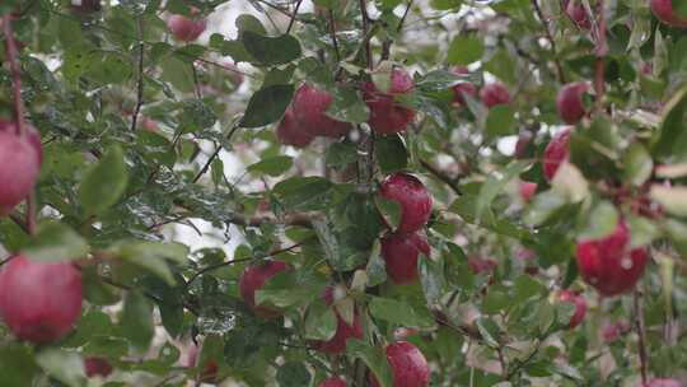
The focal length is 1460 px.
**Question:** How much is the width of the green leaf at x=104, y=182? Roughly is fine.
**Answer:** To grasp the green leaf at x=104, y=182, the gripper must open about 4 cm.

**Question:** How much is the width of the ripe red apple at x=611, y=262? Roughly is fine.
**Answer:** To grasp the ripe red apple at x=611, y=262, the gripper must open about 7 cm.

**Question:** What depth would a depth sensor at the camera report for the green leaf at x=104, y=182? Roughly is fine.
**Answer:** The distance from the camera to the green leaf at x=104, y=182 is 134 cm.

